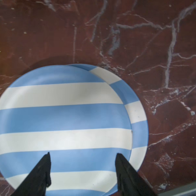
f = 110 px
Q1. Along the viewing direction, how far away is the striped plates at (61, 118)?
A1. Looks like 16.4 cm.

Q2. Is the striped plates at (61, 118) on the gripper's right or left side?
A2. Confirmed: left.

